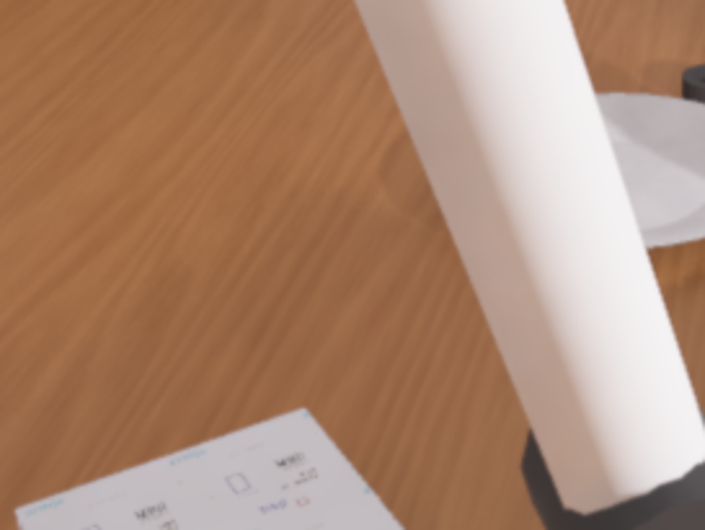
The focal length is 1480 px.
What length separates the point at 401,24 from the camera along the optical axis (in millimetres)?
407

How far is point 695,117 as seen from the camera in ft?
3.723

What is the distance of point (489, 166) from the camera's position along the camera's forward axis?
42.7cm

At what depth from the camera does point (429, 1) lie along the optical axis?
399 millimetres
